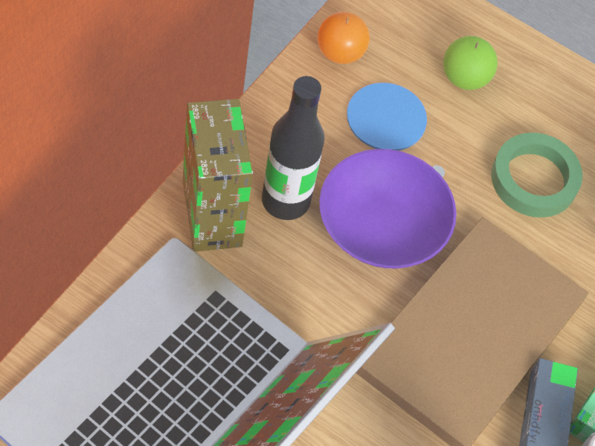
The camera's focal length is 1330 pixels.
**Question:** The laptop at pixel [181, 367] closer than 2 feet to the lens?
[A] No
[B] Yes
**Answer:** [A] No

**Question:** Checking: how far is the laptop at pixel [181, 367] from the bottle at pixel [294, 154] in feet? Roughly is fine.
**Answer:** 1 foot

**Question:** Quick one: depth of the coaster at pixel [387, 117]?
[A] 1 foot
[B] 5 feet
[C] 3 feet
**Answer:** [B] 5 feet

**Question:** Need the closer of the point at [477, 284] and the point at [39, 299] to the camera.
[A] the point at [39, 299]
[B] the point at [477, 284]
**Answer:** [B] the point at [477, 284]

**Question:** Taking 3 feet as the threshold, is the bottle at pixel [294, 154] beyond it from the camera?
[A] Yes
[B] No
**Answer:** [A] Yes

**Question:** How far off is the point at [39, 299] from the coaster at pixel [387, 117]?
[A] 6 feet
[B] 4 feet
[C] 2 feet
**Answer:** [C] 2 feet

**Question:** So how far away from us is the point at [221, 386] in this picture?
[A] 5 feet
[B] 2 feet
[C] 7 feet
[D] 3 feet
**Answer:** [A] 5 feet

